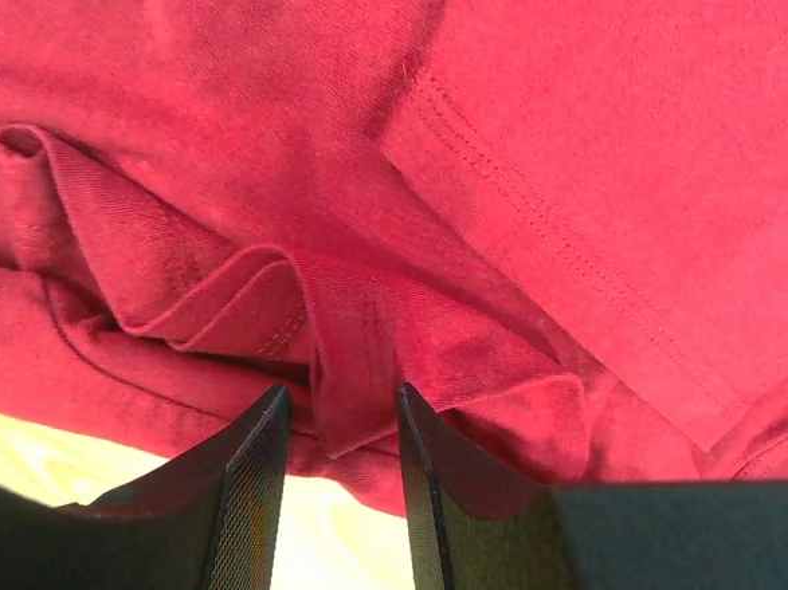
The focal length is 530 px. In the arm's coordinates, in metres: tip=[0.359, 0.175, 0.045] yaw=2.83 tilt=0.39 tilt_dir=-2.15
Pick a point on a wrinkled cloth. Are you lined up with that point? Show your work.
Wrinkled cloth: at (506, 207)
Going straight down, the gripper lands at: (340, 394)
Gap right in the picture: about 0.053 m
Gap up in the picture: about 0.045 m
Picture right, in the arm's axes = (cos(yaw), sin(yaw)) = (cos(2.83), sin(2.83)) = (-0.952, 0.307)
Picture up, in the arm's axes = (-sin(yaw), cos(yaw)) = (-0.307, -0.952)
Move = gap right * picture right + gap up * picture up = 0.053 * (-0.952, 0.307) + 0.045 * (-0.307, -0.952) = (-0.064, -0.027) m
Target = tip + move = (0.359, 0.175) + (-0.064, -0.027) = (0.295, 0.148) m
Length of the move = sqrt((-0.064)^2 + (-0.027)^2) = 0.069 m
Lined up (within 0.02 m)? 0.069 >= 0.02, so no
